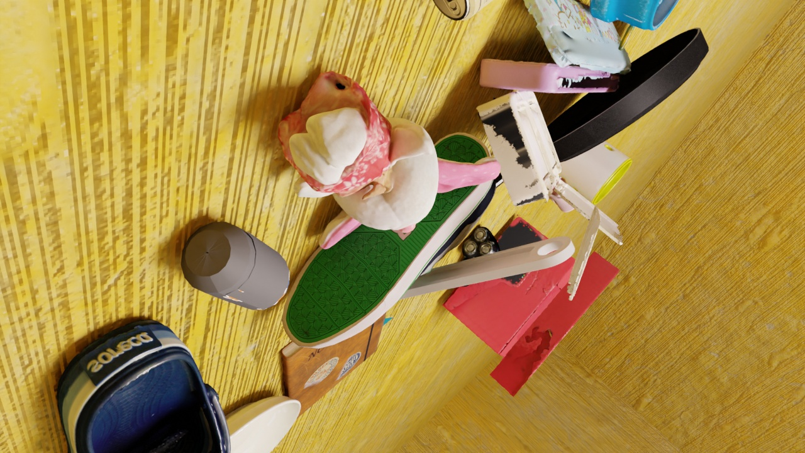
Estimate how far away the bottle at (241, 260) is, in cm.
39.3
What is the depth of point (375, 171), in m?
0.352
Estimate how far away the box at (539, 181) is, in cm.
53.7
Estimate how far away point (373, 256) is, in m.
0.479
